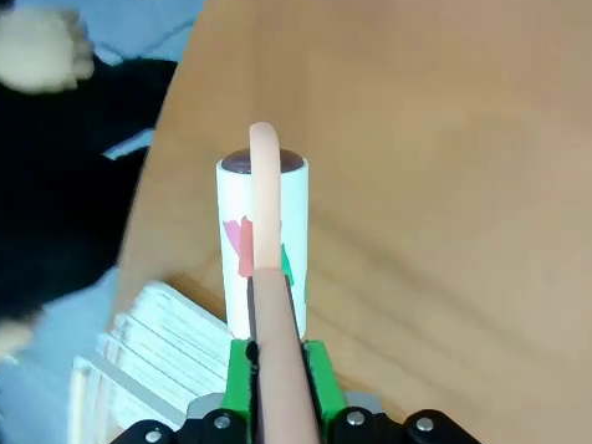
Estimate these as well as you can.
Depth to the surface at column 193, row 171, please.
A: 42.5 cm
B: 28.0 cm
Answer: A
Let me know the depth of the surface at column 167, row 443.
A: 27.8 cm
B: 9.4 cm
C: 5.4 cm
D: 16.2 cm
Answer: B
Guess how far the surface at column 136, row 302 is from the lens.
A: 53.2 cm
B: 181.2 cm
C: 334.5 cm
D: 98.1 cm
Answer: A
How big is the depth gap between the surface at column 409, row 208 and the roll at pixel column 294, row 212?
A: 35.2 cm
B: 16.4 cm
C: 75.8 cm
D: 163.3 cm
Answer: B
Work out how far the roll at pixel column 294, row 212 is from the surface at column 444, row 23.
A: 39.7 cm
B: 20.2 cm
C: 78.1 cm
Answer: B
Tell me which of the surface at column 151, row 428 and the surface at column 357, row 248 is more distant from the lens.
A: the surface at column 357, row 248
B: the surface at column 151, row 428
Answer: A
How far away does the surface at column 444, row 23 sit from the point where this was shot?
A: 29.6 cm
B: 51.1 cm
C: 88.3 cm
Answer: A
